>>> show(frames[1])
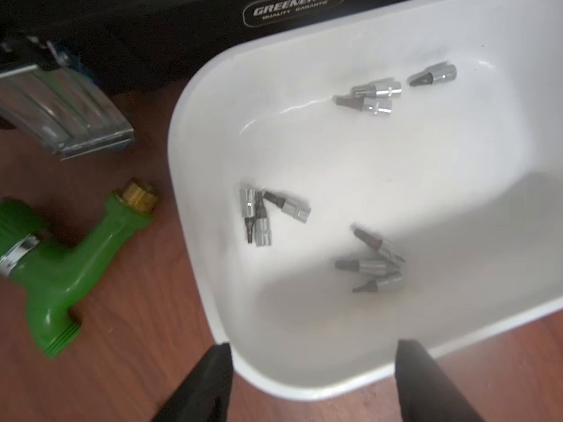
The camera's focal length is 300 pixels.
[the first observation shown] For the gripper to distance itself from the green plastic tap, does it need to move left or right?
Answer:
Right.
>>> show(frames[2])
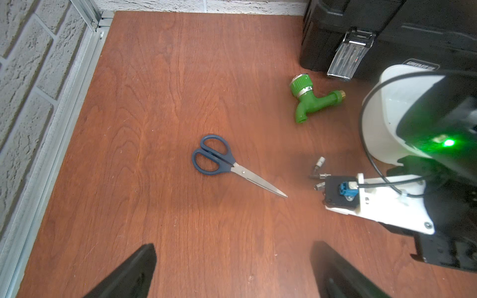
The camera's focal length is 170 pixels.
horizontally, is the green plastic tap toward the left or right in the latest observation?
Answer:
Right.
